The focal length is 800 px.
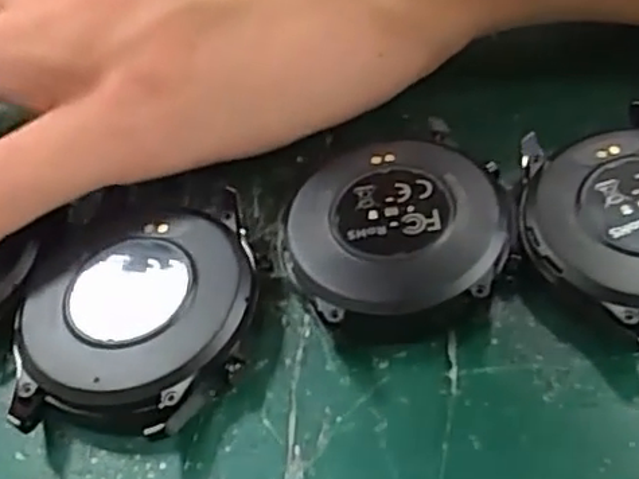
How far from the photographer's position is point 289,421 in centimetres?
14.2

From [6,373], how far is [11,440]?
1.6cm

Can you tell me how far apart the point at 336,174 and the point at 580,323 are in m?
0.057

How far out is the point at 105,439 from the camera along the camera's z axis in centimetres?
14.7

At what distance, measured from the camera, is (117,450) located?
14.5 centimetres

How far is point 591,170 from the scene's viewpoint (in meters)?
0.151

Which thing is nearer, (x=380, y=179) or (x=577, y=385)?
(x=577, y=385)

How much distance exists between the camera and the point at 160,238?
160 millimetres

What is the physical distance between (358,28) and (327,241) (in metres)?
0.043

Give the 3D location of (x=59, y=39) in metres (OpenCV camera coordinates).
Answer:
(-0.050, -0.039, 0.161)

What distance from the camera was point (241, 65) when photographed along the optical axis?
0.157m

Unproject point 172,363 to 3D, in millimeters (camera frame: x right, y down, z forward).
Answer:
(-25, 22, 143)

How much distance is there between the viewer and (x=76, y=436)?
5.83 inches

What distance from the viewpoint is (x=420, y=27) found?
0.165m

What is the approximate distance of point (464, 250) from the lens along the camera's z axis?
0.145 metres

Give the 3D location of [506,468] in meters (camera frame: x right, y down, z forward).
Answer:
(0.031, 0.037, 0.129)

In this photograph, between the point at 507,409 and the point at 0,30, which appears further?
the point at 0,30

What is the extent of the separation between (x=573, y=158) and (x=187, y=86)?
7.7cm

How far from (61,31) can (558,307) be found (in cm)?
10.9

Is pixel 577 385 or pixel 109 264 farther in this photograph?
pixel 109 264

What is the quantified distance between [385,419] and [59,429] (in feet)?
0.193
